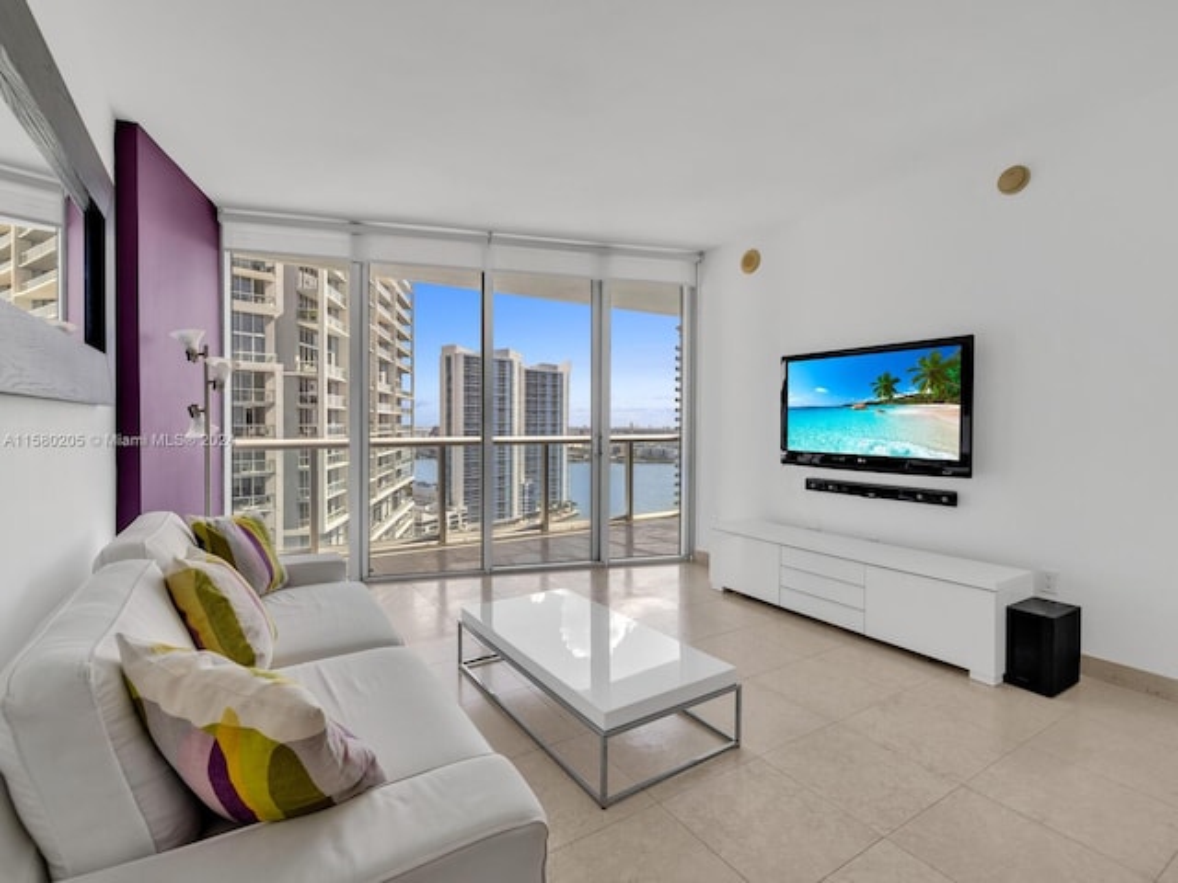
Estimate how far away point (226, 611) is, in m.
1.695
